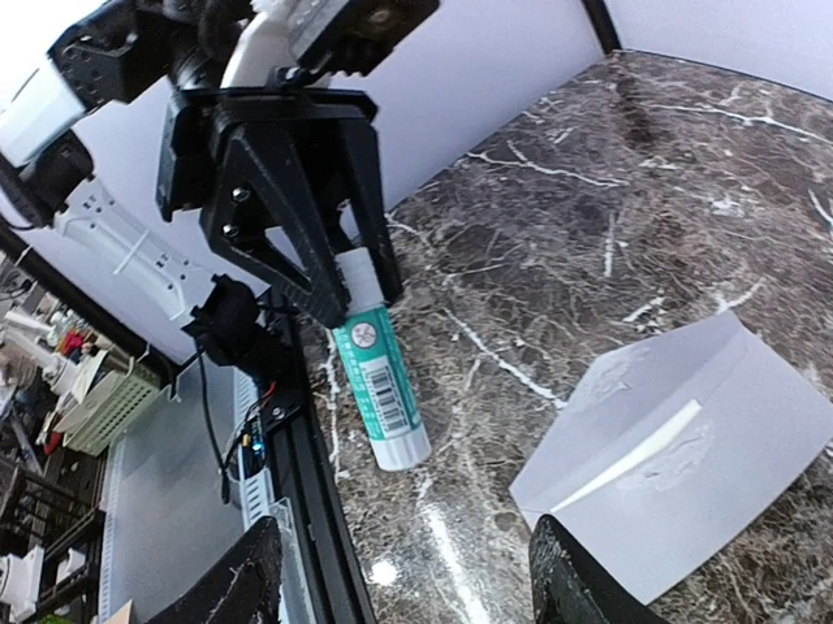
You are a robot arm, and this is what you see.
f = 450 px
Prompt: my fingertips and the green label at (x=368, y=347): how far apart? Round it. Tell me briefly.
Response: The green label at (x=368, y=347) is located 0.08 m from the end effector's fingertips.

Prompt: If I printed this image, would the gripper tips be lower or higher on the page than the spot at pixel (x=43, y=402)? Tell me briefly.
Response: The gripper tips are lower in the image.

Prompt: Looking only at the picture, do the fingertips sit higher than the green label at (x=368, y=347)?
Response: No.

